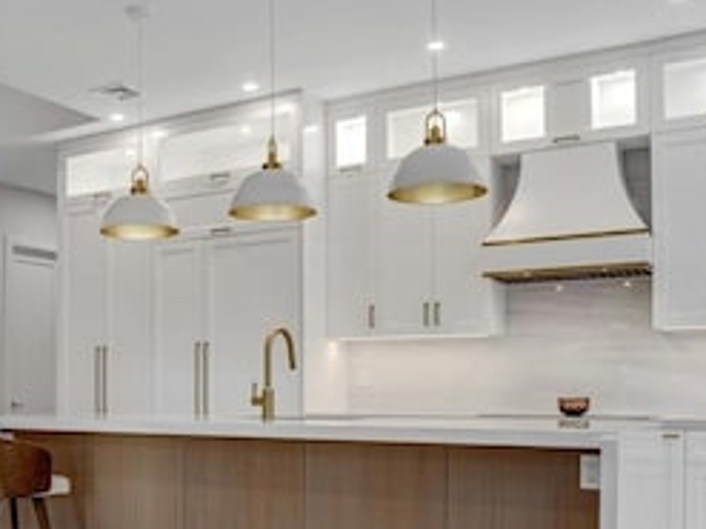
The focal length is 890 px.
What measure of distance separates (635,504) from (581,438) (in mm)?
411

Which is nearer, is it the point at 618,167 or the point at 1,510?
the point at 1,510

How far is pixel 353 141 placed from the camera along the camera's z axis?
20.8 feet

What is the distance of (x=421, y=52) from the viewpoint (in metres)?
5.52

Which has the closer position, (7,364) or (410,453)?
(410,453)

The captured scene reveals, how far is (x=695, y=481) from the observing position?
4.90m

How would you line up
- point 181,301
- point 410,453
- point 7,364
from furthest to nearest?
point 7,364 > point 181,301 > point 410,453

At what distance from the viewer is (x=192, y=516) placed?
3.73m

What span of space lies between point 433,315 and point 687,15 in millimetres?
2053

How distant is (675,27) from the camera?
17.6ft

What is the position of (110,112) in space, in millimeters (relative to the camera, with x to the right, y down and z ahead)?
(-1732, -1062, 6293)

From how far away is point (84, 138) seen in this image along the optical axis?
6.84 m

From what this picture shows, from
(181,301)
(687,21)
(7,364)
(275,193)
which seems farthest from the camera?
(7,364)

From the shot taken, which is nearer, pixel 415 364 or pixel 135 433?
pixel 135 433

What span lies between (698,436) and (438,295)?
1669 mm

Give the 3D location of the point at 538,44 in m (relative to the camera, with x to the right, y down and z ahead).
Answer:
(0.98, -1.19, 5.49)

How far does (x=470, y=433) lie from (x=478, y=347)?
9.63ft

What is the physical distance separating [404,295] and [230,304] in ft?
3.90

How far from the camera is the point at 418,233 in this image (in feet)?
19.3

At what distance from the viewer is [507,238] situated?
5507 mm

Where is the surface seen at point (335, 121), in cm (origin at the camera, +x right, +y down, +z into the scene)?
(-16, -95, 634)

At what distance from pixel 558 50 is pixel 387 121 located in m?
1.12

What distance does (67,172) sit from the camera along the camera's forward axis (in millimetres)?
6916
